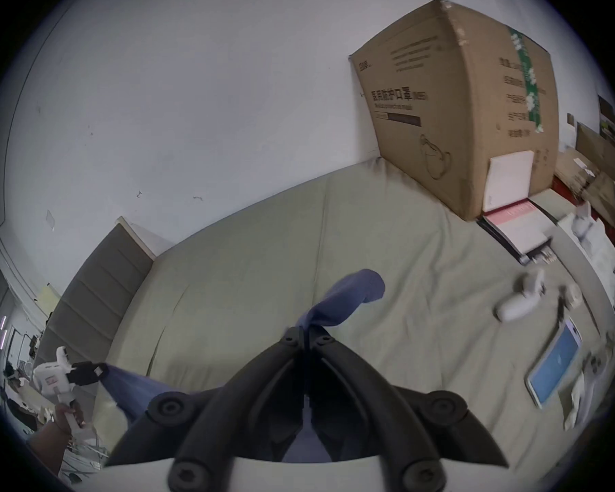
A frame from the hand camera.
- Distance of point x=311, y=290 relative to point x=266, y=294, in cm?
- 11 centimetres
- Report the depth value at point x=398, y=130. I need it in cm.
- 55 centimetres
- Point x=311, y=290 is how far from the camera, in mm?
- 398 millimetres
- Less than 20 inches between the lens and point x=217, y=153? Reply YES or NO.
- NO
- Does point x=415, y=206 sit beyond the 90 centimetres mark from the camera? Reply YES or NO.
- NO
